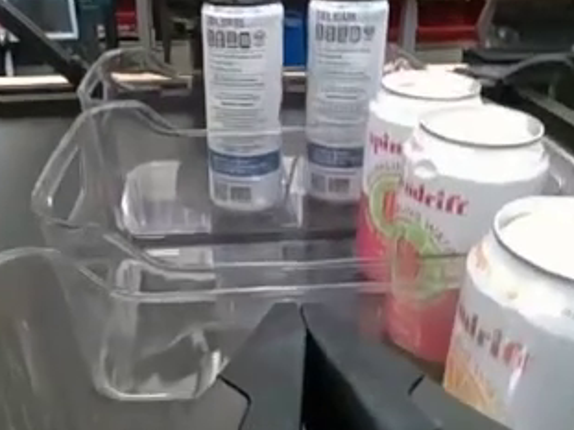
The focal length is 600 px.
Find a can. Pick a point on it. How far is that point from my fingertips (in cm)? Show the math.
Where the fingertips would meet: at (298, 322), depth ~ 10.9 cm
Can: at (240, 15), depth ~ 40.2 cm
Forward = object depth - fingertip depth = 40.2 - 10.9 = 29.3 cm
Right of the fingertips ~ -1.0 cm
Down from the fingertips ~ -15.6 cm
Straight-line distance = sqrt(forward**2 + right**2 + down**2) = sqrt(29.3**2 + (-1.0)**2 + (-15.6)**2) = 33.2 cm
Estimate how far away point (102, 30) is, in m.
2.44
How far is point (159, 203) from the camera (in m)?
0.47
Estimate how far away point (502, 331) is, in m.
0.18
